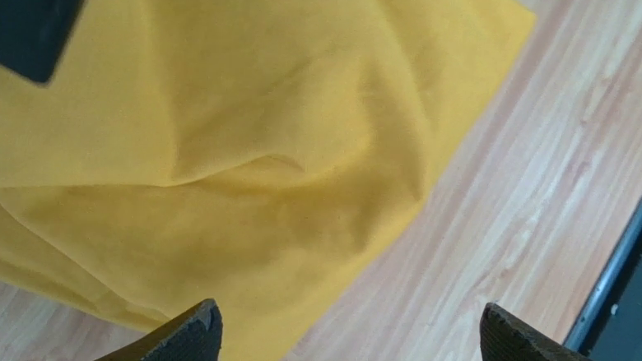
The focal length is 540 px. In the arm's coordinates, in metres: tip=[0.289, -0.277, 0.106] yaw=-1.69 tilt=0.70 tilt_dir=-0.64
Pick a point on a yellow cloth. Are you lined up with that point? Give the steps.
Yellow cloth: at (221, 158)
Going straight down, the gripper lands at: (286, 257)
Gap right in the image ≈ -0.022 m
Gap up in the image ≈ 0.038 m
Image right, in the arm's axes = (cos(yaw), sin(yaw)) = (cos(-1.69), sin(-1.69)) = (-0.119, -0.993)
Image up, in the arm's axes = (-sin(yaw), cos(yaw)) = (0.993, -0.119)
Move = gap right × image right + gap up × image up = -0.022 × (-0.119, -0.993) + 0.038 × (0.993, -0.119) = (0.040, 0.017) m
New position = tip + move = (0.289, -0.277) + (0.040, 0.017) = (0.329, -0.260) m
Distance to move = √(0.040² + 0.017²) = 0.043 m
Lined up (within 0.02 m)? 0.043 ≥ 0.02, so no
